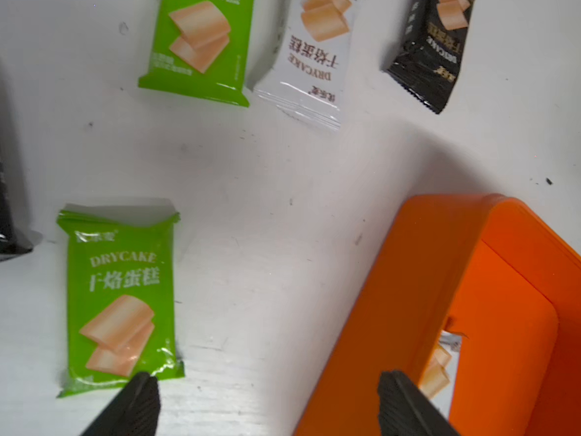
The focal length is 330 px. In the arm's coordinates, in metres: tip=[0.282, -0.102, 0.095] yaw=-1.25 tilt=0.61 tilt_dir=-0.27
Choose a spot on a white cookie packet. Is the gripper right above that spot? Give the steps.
White cookie packet: at (303, 82)
Spot straight below the gripper: (212, 304)
Error right in the image ≈ 0.047 m
Error up in the image ≈ 0.111 m
Image right, in the arm's axes = (cos(yaw), sin(yaw)) = (cos(-1.25), sin(-1.25)) = (0.315, -0.949)
Image up, in the arm's axes = (-sin(yaw), cos(yaw)) = (0.949, 0.315)
Move = error right × image right + error up × image up = 0.047 × (0.315, -0.949) + 0.111 × (0.949, 0.315) = (0.120, -0.010) m
Goal = tip + move = (0.282, -0.102) + (0.120, -0.010) = (0.402, -0.112) m
Length of the move = √(0.120² + (-0.010)²) = 0.120 m
Lined up (within 0.02 m)? 0.120 ≥ 0.02, so no
